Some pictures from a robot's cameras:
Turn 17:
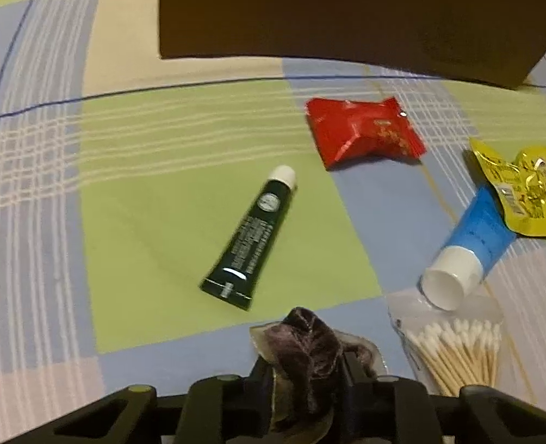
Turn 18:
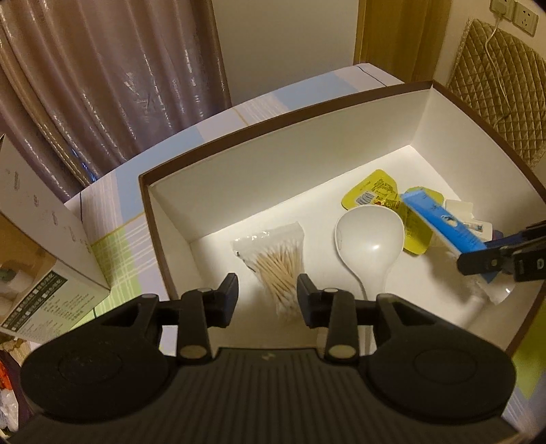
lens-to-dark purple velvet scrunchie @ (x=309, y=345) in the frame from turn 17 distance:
13.1 centimeters
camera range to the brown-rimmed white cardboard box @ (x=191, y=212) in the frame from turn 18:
23.2 centimeters
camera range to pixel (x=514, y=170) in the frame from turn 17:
25.8 centimeters
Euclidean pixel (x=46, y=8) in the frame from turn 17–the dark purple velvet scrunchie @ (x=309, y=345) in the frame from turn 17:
37.2 centimeters
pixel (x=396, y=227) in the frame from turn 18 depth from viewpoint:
23.3 centimeters
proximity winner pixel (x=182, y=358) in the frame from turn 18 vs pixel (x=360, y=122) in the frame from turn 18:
pixel (x=182, y=358) in the frame from turn 18
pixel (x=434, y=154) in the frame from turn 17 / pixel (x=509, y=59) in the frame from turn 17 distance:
15.2 centimeters
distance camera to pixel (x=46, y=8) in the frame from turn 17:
29.6 centimeters
